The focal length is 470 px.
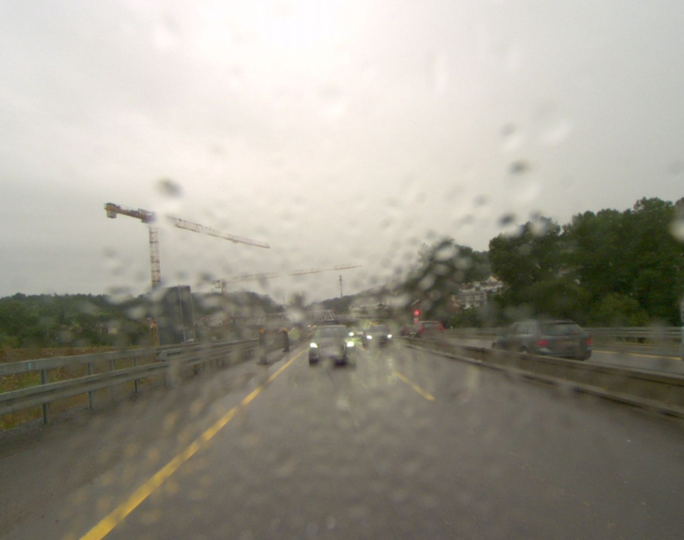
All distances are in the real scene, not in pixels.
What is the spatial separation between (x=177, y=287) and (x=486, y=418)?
11.9 metres

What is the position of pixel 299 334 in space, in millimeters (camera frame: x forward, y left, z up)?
(48998, 4530, -6816)

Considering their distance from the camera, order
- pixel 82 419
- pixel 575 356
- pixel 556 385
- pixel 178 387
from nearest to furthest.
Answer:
pixel 82 419
pixel 556 385
pixel 575 356
pixel 178 387

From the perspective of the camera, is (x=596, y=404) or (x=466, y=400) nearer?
(x=596, y=404)

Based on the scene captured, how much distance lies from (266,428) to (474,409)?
3812mm

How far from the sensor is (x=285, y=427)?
7391 millimetres

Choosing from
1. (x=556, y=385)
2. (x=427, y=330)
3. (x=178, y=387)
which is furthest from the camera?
(x=427, y=330)

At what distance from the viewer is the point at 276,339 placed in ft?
113

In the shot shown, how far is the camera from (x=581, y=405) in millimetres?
8665

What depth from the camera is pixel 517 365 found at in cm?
1249

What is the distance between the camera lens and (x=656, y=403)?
7129mm

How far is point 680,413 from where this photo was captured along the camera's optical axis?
6677mm

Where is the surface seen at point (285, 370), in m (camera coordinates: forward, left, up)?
(16.91, 2.09, -3.67)

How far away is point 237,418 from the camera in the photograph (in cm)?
830

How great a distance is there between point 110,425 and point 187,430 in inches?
67.5

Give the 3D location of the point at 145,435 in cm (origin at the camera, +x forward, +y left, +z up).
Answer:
(722, 315, -263)

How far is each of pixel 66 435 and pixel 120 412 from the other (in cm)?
202

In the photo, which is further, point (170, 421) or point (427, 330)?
point (427, 330)

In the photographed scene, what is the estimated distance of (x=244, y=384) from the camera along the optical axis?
13.2 meters

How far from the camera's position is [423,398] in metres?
9.86

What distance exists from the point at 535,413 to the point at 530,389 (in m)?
2.94

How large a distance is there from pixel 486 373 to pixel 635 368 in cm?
449

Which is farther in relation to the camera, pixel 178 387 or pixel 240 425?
pixel 178 387
